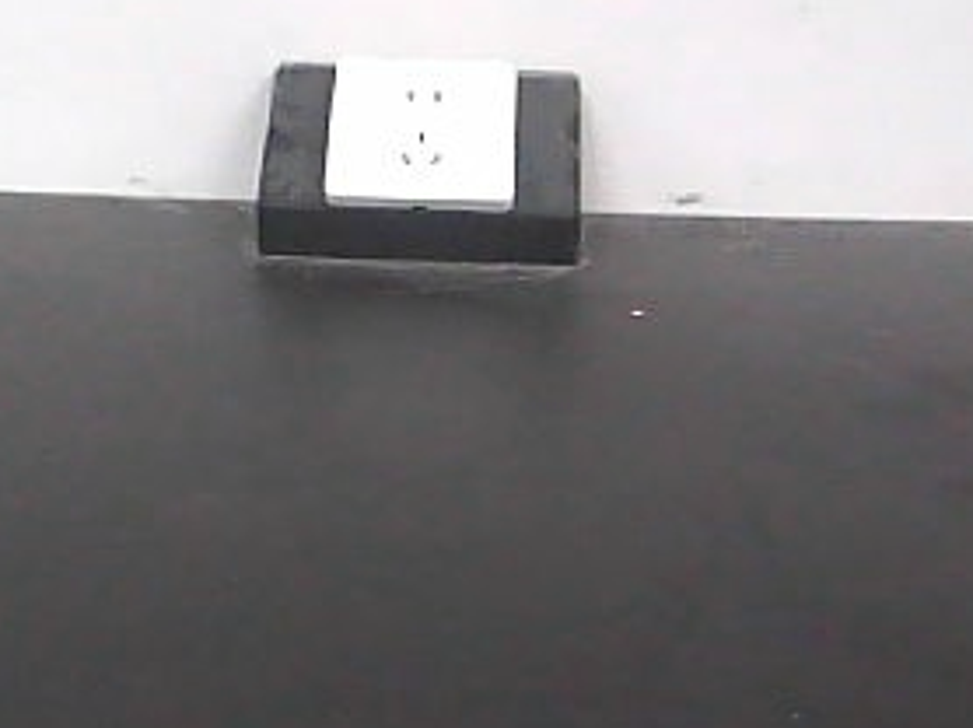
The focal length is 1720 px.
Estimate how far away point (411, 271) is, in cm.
77.6
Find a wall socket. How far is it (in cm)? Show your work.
Pixel: (421, 127)
Edge pixels: (329, 130), (517, 137)
Size in pixels = √((517 − 329)² + (137 − 130)²) = 188 px
Real size ≈ 8.7 cm
Depth = focal length × real size / size in pixels = 1720 × 8.7 / 188 = 79.6 cm
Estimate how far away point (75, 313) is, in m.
0.715
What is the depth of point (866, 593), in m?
0.518
